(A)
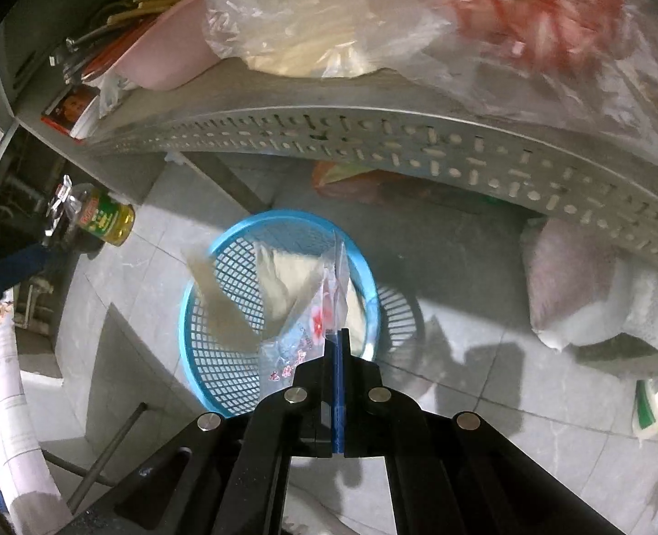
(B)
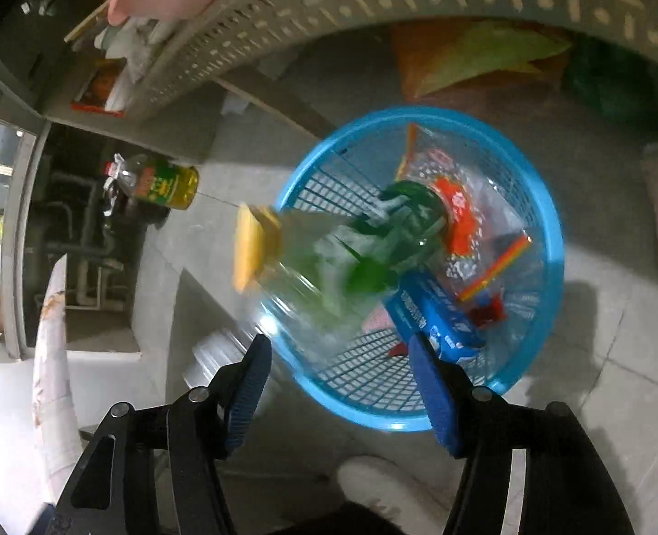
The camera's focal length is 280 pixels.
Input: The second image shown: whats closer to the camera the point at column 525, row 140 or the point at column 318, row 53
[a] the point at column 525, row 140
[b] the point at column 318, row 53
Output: a
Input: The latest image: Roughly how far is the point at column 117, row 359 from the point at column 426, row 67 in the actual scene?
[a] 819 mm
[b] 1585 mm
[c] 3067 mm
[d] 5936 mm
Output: b
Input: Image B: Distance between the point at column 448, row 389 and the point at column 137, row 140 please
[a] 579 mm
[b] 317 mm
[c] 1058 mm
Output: c
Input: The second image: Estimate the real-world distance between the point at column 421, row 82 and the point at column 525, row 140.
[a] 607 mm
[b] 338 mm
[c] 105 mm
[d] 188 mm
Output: d
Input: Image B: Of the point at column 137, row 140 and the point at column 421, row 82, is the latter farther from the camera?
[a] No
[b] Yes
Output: a
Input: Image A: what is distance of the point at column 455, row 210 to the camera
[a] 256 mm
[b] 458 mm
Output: b
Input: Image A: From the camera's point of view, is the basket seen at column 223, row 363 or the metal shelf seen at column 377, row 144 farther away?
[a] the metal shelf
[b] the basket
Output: b
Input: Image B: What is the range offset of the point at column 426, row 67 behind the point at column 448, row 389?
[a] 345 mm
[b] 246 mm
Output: b
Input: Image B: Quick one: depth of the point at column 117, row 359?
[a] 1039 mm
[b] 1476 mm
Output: a
